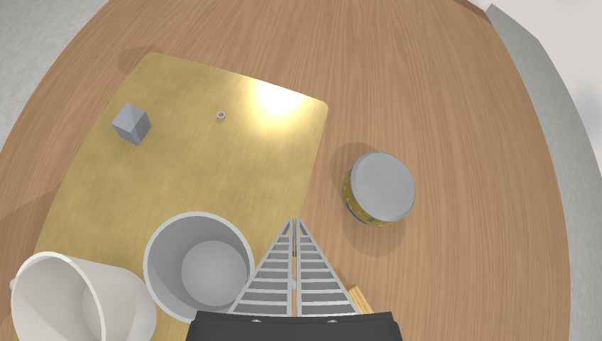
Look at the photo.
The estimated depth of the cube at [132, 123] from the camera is 0.252 metres.
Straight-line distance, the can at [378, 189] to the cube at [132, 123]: 0.282 metres.
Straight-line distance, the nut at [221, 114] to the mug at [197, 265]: 0.179 metres.
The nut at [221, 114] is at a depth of 0.314 metres.
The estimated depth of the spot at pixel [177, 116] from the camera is 0.302 metres.
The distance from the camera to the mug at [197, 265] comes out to 0.238 metres.
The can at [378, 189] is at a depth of 0.283 metres.
